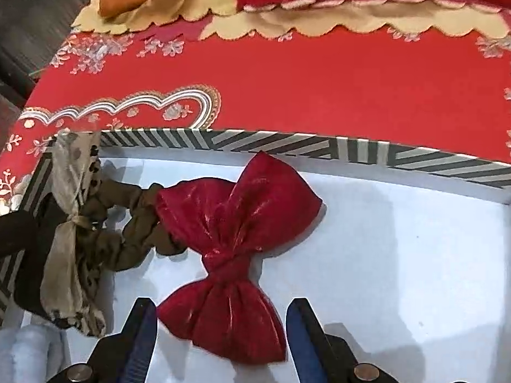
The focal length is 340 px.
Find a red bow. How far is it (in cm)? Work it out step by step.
Position in the image: (229, 222)
Endpoints: (204, 348), (248, 163)
Apparent span = √((248 - 204)² + (348 - 163)²) = 190 px
Real span ≈ 10.0 cm
Distance from the camera = focal length · real span / apparent span = 340 · 10.0 / 190 = 17.9 cm
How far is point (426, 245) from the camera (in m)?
0.151
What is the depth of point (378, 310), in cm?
15.1
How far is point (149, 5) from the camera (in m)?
0.324
